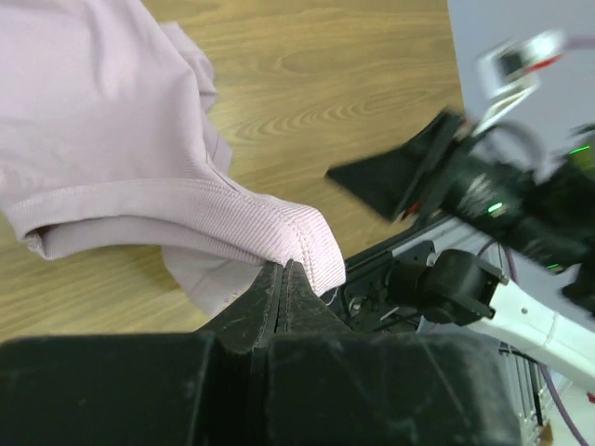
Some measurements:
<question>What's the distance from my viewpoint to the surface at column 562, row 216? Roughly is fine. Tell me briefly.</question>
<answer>Around 235 mm.</answer>
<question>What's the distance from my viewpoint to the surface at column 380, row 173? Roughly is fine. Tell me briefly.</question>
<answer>Around 307 mm.</answer>
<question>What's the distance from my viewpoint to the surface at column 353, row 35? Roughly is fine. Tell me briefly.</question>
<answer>Around 493 mm.</answer>
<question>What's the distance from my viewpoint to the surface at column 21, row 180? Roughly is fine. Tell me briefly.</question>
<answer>Around 281 mm.</answer>
